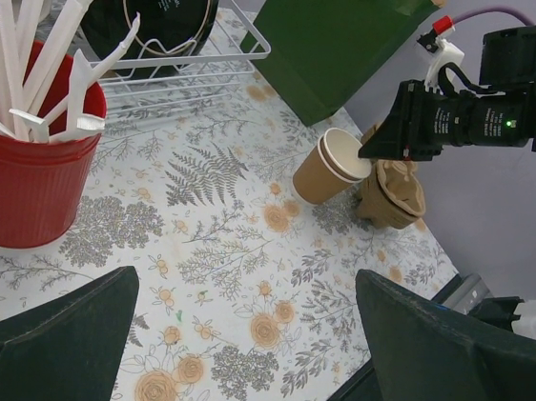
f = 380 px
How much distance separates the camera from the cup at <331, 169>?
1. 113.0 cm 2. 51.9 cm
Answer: 2. 51.9 cm
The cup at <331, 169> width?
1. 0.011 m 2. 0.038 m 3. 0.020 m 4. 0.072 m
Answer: 4. 0.072 m
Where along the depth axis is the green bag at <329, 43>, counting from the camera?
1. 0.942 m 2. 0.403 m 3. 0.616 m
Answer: 3. 0.616 m
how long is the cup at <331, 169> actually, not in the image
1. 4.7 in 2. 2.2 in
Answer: 1. 4.7 in
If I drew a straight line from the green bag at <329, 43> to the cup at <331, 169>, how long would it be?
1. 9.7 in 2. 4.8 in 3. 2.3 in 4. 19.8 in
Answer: 1. 9.7 in
